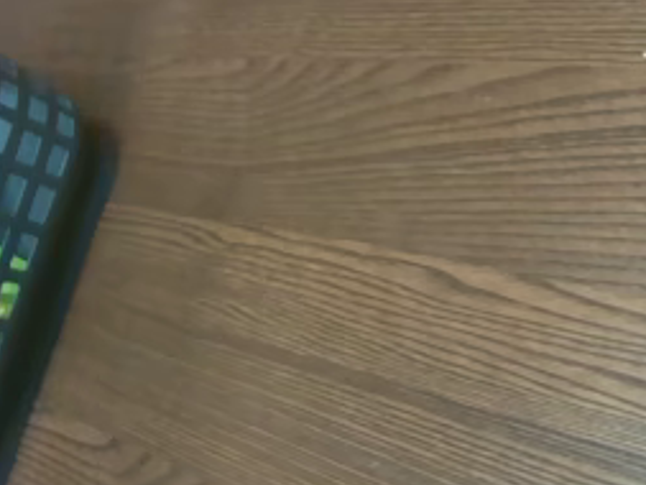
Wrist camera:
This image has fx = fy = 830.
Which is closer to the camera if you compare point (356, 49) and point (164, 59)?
point (356, 49)
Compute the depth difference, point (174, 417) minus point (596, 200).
16.3 cm
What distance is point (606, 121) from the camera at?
42.0 cm
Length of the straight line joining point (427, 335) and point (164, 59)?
36.5 cm
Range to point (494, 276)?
43.7 cm
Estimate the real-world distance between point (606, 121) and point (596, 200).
4.4 cm
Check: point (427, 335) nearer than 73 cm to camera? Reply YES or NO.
YES
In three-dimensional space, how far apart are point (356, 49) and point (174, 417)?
27.1 cm
